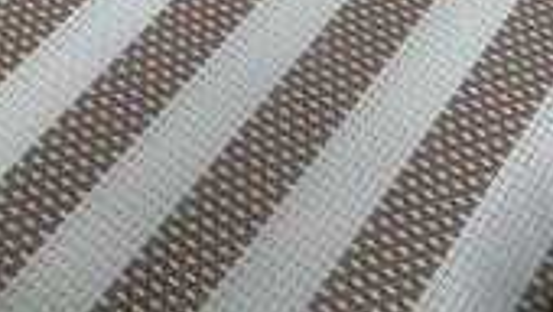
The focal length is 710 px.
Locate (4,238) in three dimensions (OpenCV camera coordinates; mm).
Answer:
(-36, 11, 90)

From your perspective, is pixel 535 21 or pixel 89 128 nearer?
pixel 89 128

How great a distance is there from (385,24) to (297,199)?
3.3cm

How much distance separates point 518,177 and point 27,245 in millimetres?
69

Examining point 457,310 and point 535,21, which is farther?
point 535,21

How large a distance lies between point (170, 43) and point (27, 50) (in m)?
0.02

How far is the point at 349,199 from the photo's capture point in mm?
101

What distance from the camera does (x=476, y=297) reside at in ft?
0.32

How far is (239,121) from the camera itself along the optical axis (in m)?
0.10

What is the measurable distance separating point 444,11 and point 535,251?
0.04 meters

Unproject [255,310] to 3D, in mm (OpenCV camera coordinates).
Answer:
(-3, 20, 93)

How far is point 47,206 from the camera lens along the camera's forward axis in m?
0.09

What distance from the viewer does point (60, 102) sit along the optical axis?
0.10 metres

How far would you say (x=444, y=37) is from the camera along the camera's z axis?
114mm

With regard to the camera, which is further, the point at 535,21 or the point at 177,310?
the point at 535,21

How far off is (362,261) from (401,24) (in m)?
0.04

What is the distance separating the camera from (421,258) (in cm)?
9.9

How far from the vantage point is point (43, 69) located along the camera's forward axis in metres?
0.10

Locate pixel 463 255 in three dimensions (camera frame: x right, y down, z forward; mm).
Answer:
(24, 13, 100)

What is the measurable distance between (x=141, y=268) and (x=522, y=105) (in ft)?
0.20

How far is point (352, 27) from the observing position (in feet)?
0.37
